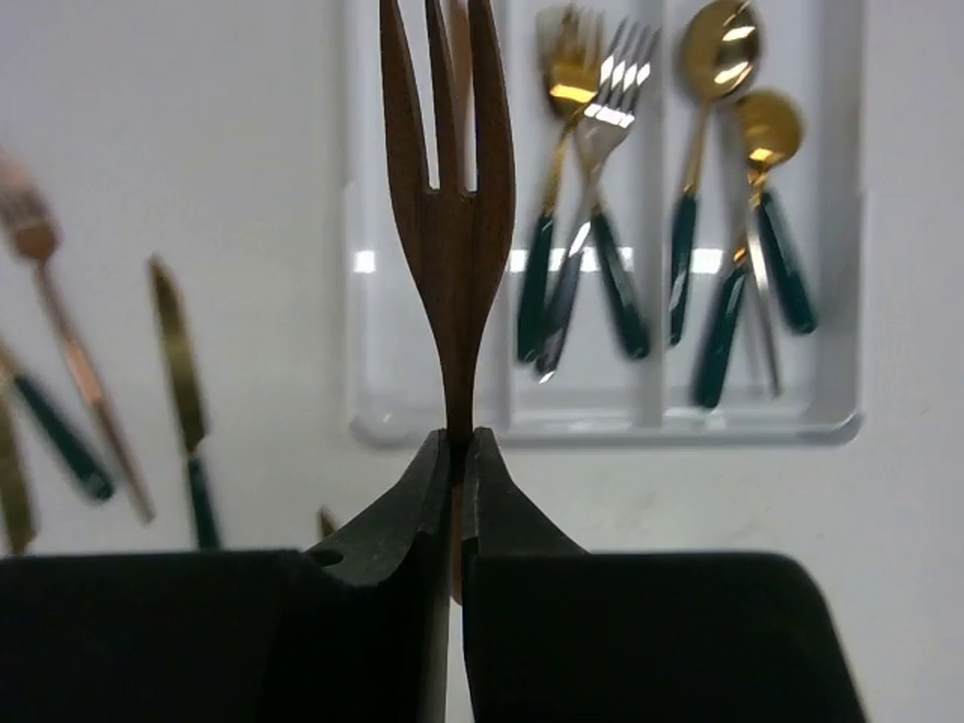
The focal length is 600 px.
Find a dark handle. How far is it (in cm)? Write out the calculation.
Location: (88, 470)
Edges: (26, 376), (106, 499)
Size in pixels = √((106 - 26)² + (499 - 376)²) = 147 px
Actual size ≈ 8.1 cm
Distance = focal length × actual size / size in pixels = 600 × 8.1 / 147 = 33.1 cm
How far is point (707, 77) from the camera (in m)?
0.313
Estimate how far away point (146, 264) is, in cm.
32.7
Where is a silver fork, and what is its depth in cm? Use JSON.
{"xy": [607, 121], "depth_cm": 32.4}
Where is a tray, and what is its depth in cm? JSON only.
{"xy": [604, 398], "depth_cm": 33.7}
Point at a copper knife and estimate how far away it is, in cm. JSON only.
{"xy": [175, 339], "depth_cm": 32.9}
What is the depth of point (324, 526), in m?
0.341
